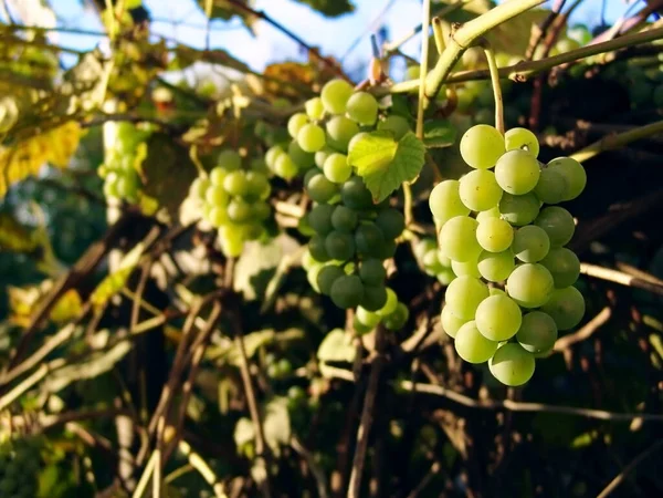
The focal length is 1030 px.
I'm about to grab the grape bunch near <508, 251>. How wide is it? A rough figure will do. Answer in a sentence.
The breadth of the grape bunch near <508, 251> is about 5 centimeters.
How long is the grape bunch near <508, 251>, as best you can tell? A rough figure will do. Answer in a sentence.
The estimate for the length of the grape bunch near <508, 251> is 10 centimeters.
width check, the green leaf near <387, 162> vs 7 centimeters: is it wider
No
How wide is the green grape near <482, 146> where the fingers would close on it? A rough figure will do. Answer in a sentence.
The real-world width of the green grape near <482, 146> is close to 2 centimeters.
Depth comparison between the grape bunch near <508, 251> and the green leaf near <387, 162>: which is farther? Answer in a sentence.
Ranking the grape bunch near <508, 251> and the green leaf near <387, 162> by depth, the farther comes out as the green leaf.
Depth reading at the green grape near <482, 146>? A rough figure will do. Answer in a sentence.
The z-distance from the camera to the green grape near <482, 146> is 43 centimeters.
